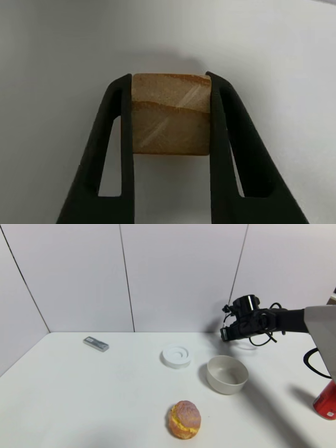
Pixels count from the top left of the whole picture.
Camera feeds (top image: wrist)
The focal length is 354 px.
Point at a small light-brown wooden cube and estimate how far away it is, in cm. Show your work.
Location: (171, 115)
Endpoints: (170, 154), (171, 74)
Size in the image = √((171 - 170)² + (154 - 74)²) = 80 px
True size ≈ 2.8 cm
Distance = focal length · true size / size in the image = 354 · 2.8 / 80 = 12.4 cm
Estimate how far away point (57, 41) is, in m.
0.154
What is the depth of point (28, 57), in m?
0.152
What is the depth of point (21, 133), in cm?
14.8
